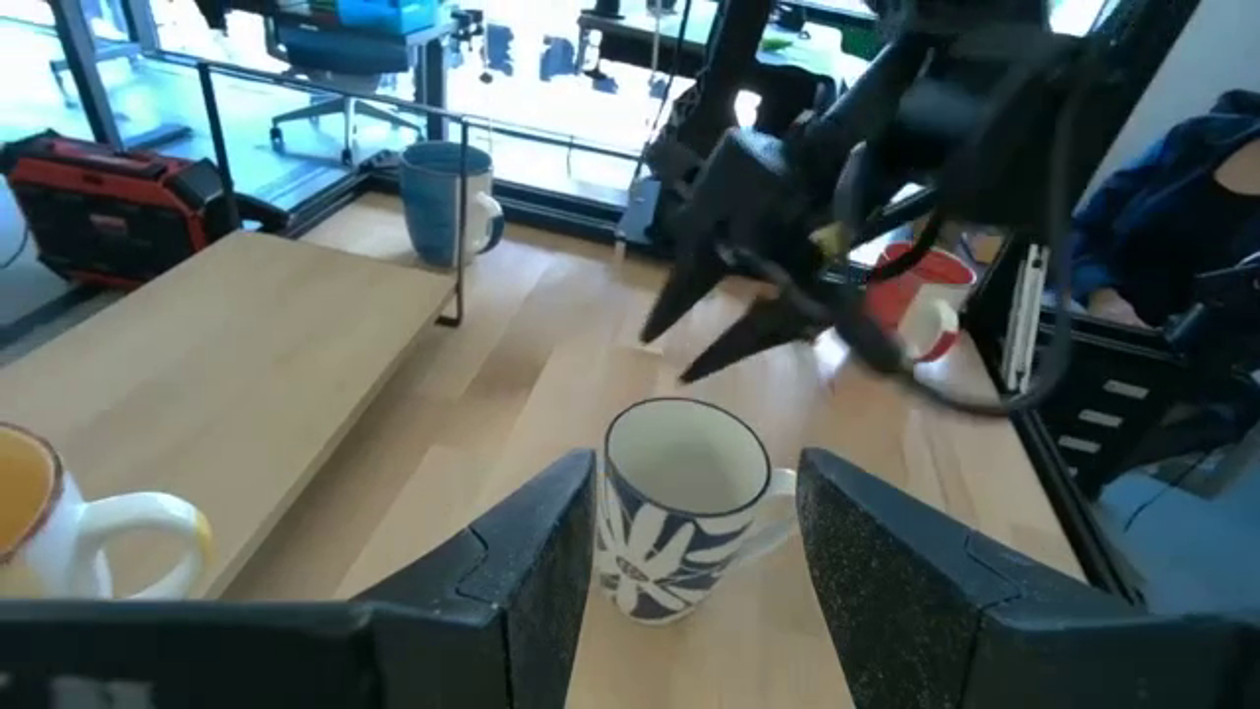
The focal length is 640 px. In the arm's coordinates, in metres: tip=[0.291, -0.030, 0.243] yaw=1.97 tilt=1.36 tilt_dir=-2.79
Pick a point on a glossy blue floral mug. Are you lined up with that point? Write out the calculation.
Glossy blue floral mug: at (690, 481)
Spot straight below the gripper: below the image
Error right in the image: about 0.047 m
Error up in the image: about 0.159 m
Image right, in the arm's axes = (cos(yaw), sin(yaw)) = (cos(1.97), sin(1.97)) = (-0.389, 0.921)
Image up, in the arm's axes = (-sin(yaw), cos(yaw)) = (-0.921, -0.389)
Move = error right * image right + error up * image up = 0.047 * (-0.389, 0.921) + 0.159 * (-0.921, -0.389) = (-0.165, -0.019) m
Goal = tip + move = (0.291, -0.030) + (-0.165, -0.019) = (0.126, -0.049) m
Length of the move = sqrt((-0.165)^2 + (-0.019)^2) = 0.166 m
Lined up (within 0.02 m)? 0.166 >= 0.02, so no
